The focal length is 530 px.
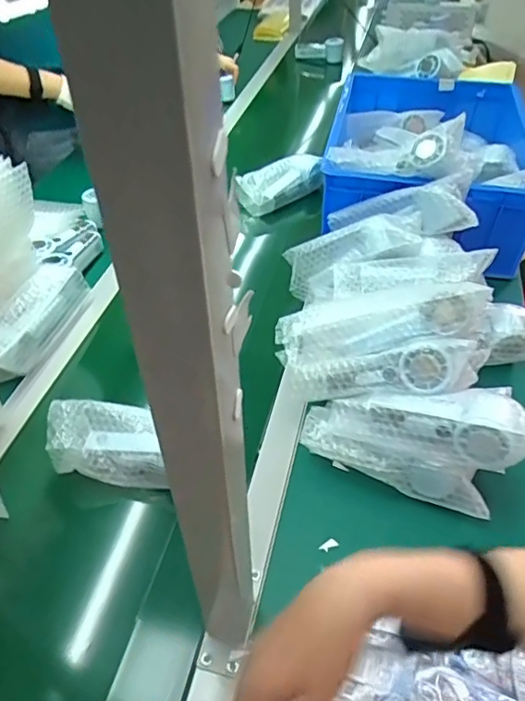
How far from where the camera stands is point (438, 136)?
0.745 m

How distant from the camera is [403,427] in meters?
0.565

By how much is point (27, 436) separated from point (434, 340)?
1.804 feet

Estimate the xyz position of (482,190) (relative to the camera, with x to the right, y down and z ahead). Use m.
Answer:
(0.319, -0.232, 0.765)

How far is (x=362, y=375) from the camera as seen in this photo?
612 millimetres

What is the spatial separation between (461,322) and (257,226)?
0.554 meters

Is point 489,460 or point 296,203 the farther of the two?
point 296,203

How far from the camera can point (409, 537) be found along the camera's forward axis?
0.567m

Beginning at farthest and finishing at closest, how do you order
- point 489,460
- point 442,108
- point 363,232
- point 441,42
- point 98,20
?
point 441,42, point 442,108, point 363,232, point 489,460, point 98,20

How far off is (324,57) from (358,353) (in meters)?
1.281

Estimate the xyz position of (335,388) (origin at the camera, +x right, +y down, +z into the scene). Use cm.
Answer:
(8.4, 4.5, 61.6)

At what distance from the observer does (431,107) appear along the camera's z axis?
1.030 meters

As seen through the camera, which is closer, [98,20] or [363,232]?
[98,20]

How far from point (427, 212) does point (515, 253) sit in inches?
6.99

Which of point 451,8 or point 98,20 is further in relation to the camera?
point 451,8

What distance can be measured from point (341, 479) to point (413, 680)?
213 millimetres

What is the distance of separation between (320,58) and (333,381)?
4.317 ft

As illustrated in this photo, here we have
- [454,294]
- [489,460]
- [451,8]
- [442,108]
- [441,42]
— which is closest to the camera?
[489,460]

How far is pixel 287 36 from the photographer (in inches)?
69.77

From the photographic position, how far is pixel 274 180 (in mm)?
1011

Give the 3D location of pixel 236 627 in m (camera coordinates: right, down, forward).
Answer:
(-0.025, 0.262, 0.501)

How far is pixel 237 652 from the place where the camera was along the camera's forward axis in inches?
19.38

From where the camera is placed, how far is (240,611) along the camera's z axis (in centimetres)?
50.5
